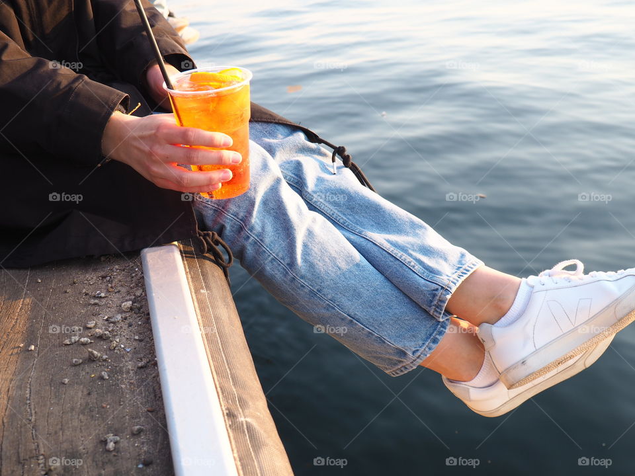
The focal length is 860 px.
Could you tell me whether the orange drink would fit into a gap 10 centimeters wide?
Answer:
yes
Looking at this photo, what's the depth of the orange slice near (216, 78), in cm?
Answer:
roughly 84.2 centimeters
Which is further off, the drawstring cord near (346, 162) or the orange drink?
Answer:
the drawstring cord
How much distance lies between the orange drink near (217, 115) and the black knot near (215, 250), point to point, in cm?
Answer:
roughly 16.5 centimeters
